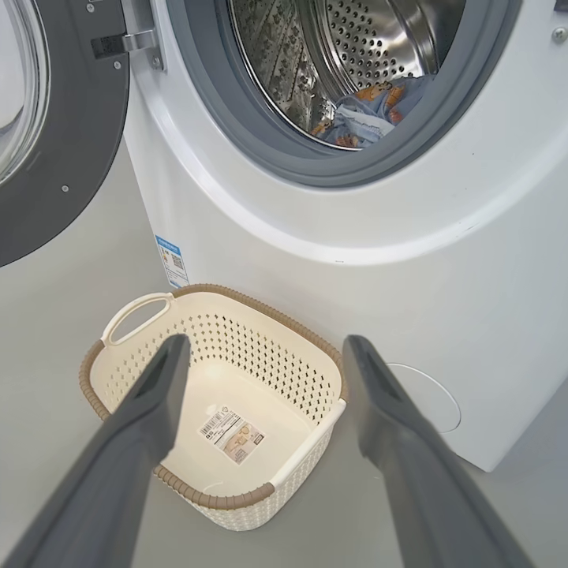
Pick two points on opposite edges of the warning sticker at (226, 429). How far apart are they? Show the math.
Real size ≈ 7.0 cm
Edge pixels: (211, 417), (252, 450)
Apparent size = √((252 - 211)² + (450 - 417)²) = 53 px
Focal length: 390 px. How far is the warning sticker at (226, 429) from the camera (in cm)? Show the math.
Distance = focal length × real size / apparent size = 390 × 7.0 / 53 = 51.5 cm
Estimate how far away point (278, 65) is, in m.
0.552
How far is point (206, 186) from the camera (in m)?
0.480
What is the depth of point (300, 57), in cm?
57.7
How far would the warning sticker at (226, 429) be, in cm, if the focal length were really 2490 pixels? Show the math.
Distance = focal length × real size / apparent size = 2490 × 7.0 / 53 = 328.9 cm
